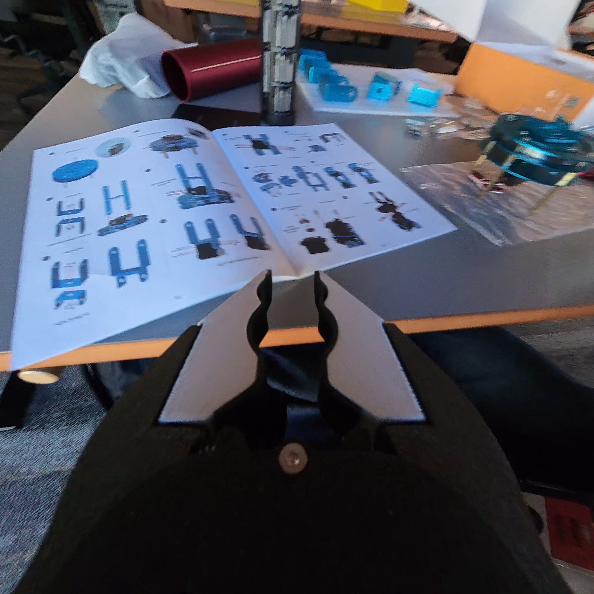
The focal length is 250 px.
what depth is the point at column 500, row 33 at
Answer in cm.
63.5 cm, roughly.

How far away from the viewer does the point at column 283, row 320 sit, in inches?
I'd estimate 8.0 in.

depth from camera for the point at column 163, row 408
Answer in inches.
2.6 in, roughly.

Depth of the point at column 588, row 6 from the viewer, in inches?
It's 109.4 in away.

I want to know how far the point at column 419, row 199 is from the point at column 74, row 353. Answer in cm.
It comes to 39.1 cm.

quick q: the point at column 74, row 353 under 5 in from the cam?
no

